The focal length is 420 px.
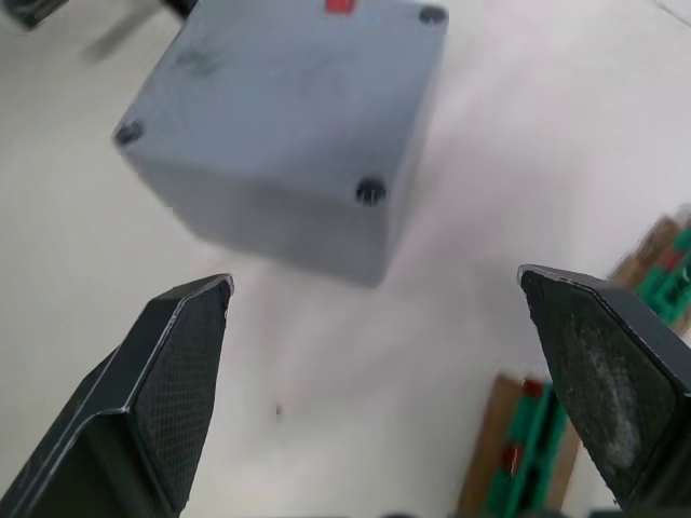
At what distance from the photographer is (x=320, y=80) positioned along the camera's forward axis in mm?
113

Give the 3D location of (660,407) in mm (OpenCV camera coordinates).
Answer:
(44, 21, 60)

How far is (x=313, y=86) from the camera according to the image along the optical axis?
0.369 ft

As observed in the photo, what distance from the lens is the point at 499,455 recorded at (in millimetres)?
124

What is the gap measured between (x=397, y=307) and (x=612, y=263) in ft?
0.258

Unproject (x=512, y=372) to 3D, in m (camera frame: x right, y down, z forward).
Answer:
(0.053, 0.037, 0.137)

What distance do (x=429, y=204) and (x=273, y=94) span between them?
0.074 m

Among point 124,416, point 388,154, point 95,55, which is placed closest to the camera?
point 124,416

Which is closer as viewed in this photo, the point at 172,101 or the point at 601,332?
the point at 601,332

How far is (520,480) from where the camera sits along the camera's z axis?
4.49 inches

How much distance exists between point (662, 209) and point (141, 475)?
0.184 meters

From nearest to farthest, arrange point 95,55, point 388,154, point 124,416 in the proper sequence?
1. point 124,416
2. point 388,154
3. point 95,55

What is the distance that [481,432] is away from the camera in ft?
0.430

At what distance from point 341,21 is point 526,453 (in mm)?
131

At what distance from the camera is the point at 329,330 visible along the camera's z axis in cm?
14.4

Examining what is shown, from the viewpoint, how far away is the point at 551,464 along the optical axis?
0.377 feet

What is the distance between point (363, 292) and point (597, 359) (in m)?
0.084

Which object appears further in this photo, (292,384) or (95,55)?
(95,55)

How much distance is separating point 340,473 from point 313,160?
0.092 m

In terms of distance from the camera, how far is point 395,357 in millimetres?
140

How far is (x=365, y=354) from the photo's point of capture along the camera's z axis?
14.1 cm

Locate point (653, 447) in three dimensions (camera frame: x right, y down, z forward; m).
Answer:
(0.044, 0.027, 0.061)
